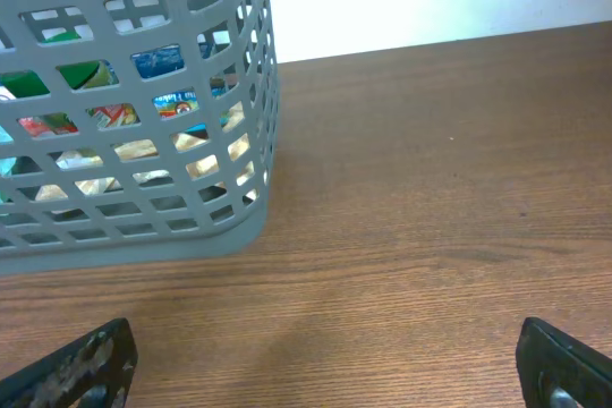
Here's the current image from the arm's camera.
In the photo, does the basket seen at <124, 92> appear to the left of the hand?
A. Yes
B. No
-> A
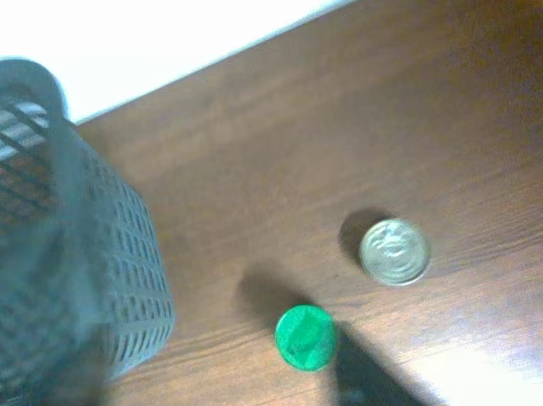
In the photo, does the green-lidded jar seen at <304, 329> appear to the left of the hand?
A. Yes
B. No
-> B
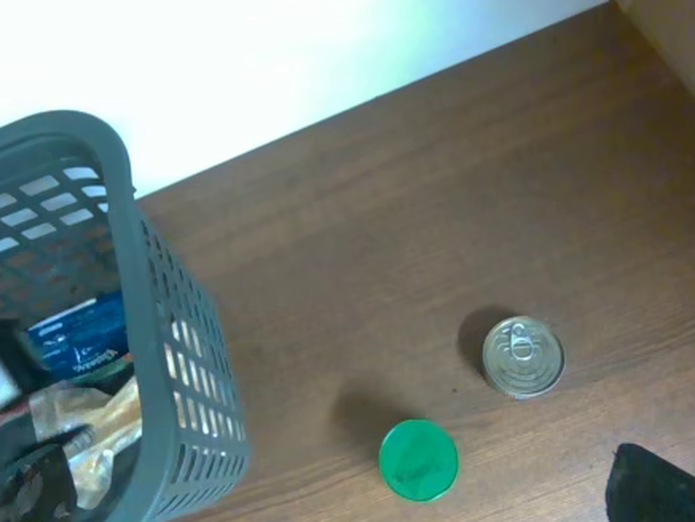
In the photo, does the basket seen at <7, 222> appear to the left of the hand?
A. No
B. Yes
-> B
